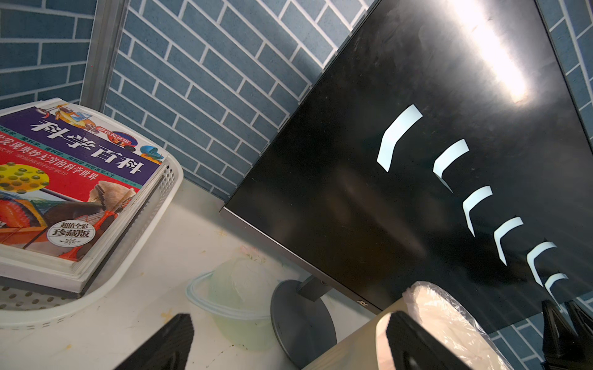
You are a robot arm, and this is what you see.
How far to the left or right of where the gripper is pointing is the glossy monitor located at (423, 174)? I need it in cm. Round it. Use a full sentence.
The left/right displacement of the glossy monitor located at (423, 174) relative to the tool tip is 17 centimeters right.

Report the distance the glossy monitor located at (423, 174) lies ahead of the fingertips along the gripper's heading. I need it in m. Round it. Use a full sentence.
Projected onto the approach axis, the distance from the fingertips to the glossy monitor located at (423, 174) comes to 0.19 meters.

